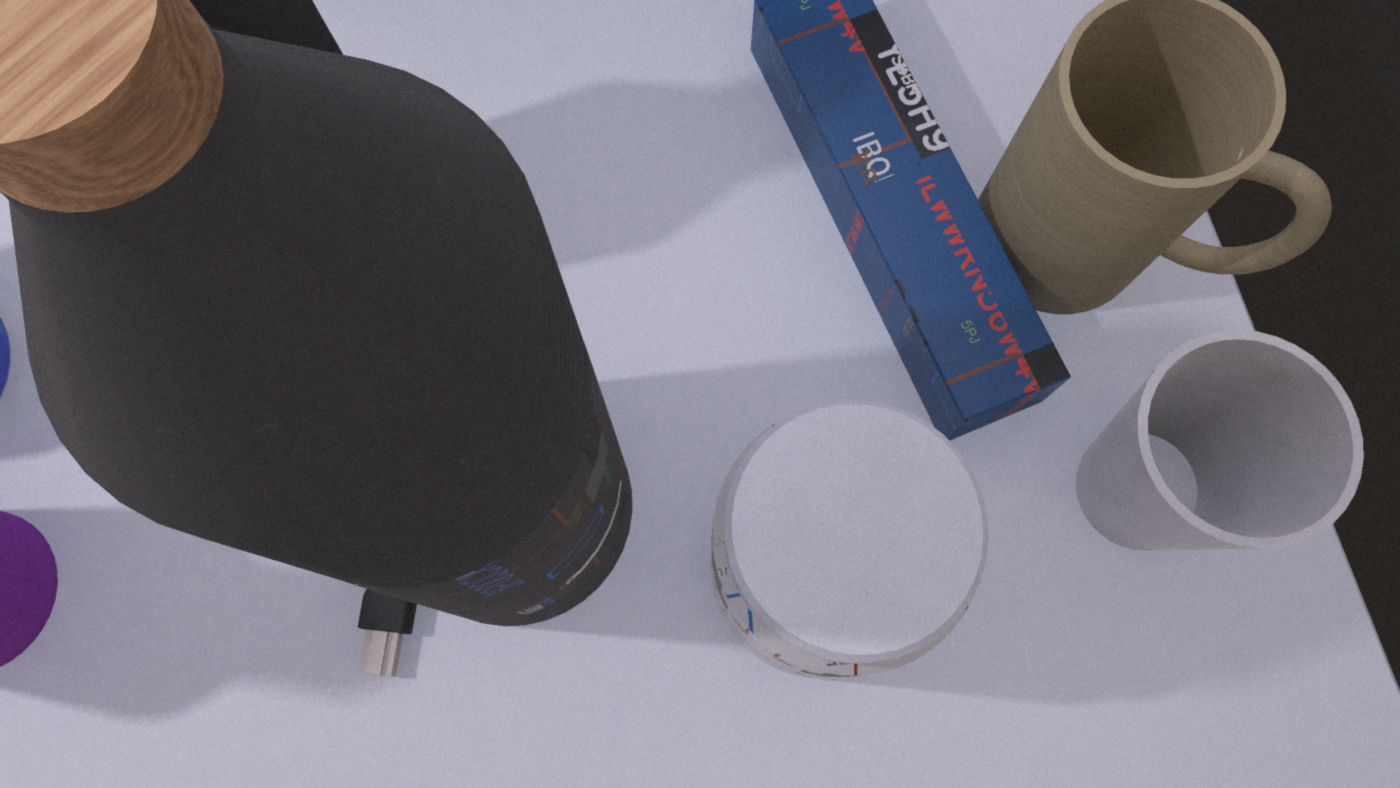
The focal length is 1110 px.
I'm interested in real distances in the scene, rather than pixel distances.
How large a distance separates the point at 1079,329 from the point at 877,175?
0.333 ft

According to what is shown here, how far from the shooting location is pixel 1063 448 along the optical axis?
0.417 m

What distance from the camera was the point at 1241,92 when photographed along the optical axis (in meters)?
0.350

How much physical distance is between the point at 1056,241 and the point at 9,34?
0.328 meters

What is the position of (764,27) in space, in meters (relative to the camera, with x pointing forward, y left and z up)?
(0.428, -0.025, 0.141)

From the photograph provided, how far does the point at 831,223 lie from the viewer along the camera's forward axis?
0.441 meters

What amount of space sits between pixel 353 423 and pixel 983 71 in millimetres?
367

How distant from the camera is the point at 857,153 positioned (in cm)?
40.9

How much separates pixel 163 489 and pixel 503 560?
0.326ft

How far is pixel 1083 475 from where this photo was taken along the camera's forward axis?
401mm

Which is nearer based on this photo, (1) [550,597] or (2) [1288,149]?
(1) [550,597]

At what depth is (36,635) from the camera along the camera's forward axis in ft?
1.310

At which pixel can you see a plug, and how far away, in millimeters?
(383,631), 389 millimeters

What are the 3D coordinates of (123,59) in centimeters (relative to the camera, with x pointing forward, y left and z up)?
(11.0, 5.7, 3.3)

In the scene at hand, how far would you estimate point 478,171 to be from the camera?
0.585 feet

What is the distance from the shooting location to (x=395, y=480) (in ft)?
0.569

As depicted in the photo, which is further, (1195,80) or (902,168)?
(902,168)

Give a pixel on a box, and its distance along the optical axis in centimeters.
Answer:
[906, 213], 40.2 centimeters

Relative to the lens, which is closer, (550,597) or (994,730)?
(550,597)
